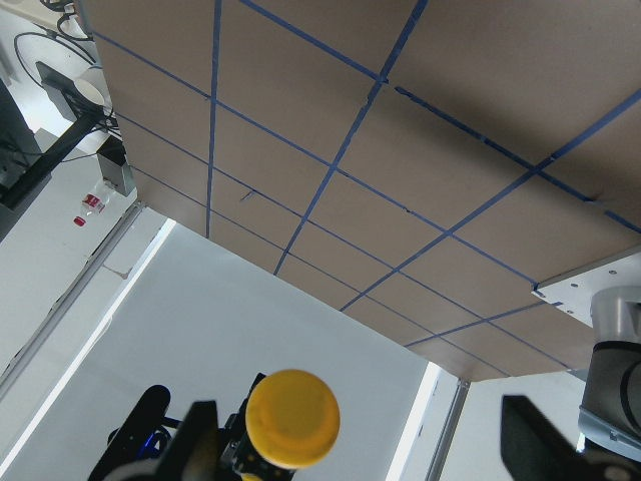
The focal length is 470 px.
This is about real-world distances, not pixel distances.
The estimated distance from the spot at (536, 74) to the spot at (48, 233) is 251.7 cm.
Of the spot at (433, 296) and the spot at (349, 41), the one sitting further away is the spot at (433, 296).
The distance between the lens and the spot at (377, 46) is 57.0 cm.
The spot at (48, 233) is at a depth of 240.4 cm.
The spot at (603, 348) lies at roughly 72.0 cm from the camera.
